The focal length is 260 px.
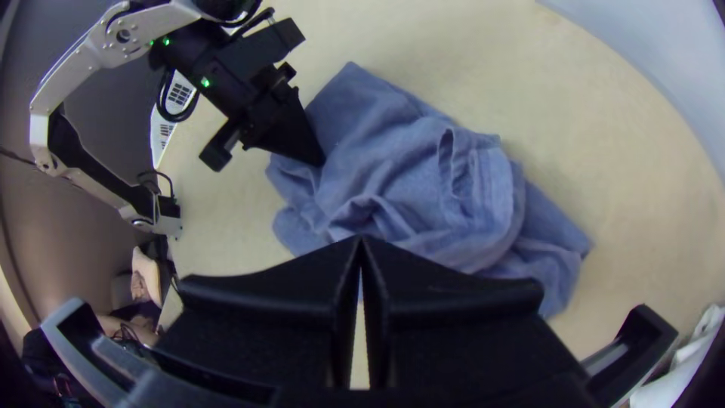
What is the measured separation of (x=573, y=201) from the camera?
0.165m

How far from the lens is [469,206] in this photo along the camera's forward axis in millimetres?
180

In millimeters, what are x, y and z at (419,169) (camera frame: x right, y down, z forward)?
(47, -3, 214)

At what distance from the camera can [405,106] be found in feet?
0.777

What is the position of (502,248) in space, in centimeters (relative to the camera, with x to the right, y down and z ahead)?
(9.8, 5.3, 15.8)

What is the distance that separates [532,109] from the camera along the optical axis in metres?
0.197

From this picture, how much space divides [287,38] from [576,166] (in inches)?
10.65

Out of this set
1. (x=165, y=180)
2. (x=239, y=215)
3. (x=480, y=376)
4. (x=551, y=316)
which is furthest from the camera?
(x=165, y=180)

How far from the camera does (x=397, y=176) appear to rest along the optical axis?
0.224 metres

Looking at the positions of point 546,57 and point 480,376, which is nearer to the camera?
point 480,376

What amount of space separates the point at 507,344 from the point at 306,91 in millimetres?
350

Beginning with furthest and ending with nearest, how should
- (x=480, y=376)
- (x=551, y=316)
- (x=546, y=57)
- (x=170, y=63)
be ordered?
(x=546, y=57)
(x=170, y=63)
(x=551, y=316)
(x=480, y=376)

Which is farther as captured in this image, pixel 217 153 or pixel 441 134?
pixel 441 134

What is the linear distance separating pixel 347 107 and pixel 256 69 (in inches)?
4.15

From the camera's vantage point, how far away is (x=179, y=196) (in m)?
0.479

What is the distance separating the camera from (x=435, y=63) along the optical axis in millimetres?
254

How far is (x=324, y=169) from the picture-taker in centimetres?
26.3

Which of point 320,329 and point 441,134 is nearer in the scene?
point 320,329

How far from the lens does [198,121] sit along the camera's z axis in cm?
50.0

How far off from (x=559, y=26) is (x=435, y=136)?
0.207m

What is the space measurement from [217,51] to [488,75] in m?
0.249

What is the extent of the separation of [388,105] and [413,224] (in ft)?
0.371

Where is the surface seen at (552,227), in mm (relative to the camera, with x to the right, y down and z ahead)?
(150, 43, 163)
